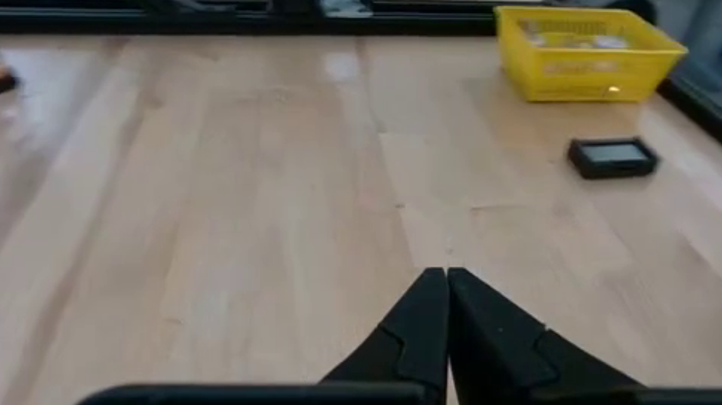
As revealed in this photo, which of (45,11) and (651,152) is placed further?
(45,11)

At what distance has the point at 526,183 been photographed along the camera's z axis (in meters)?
0.358

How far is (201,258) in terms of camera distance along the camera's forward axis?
291mm

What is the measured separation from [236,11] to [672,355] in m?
0.529

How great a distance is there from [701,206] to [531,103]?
0.178 meters

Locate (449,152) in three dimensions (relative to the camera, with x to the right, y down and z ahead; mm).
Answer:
(72, -41, 387)

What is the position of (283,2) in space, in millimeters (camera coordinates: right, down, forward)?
(-84, -220, 538)

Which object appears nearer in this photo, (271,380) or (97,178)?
(271,380)

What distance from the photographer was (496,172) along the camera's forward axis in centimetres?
36.7

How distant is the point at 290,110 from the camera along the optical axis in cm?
43.2

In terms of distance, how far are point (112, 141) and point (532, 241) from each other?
1.052 feet

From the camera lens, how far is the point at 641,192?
354mm

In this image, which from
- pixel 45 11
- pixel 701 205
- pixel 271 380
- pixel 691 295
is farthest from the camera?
pixel 45 11

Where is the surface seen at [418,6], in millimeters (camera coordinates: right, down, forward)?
(74, -248, 607)

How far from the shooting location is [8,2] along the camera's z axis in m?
0.554

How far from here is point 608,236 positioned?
0.315 m

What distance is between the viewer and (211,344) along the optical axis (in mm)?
247

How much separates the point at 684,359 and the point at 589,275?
0.221 ft

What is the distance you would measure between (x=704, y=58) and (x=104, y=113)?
3.292m

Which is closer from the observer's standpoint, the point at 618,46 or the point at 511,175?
the point at 511,175

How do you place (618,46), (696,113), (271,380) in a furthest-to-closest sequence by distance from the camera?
(618,46) > (696,113) > (271,380)

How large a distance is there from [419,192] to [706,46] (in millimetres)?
3343

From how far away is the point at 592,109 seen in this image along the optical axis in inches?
17.88
